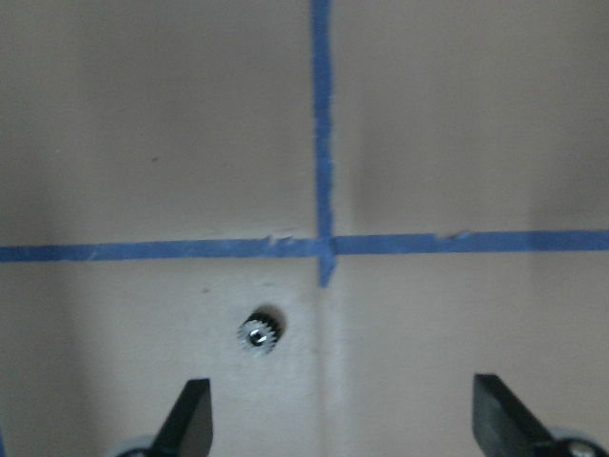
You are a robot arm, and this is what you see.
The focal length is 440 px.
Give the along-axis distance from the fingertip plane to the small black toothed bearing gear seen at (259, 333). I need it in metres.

0.110 metres

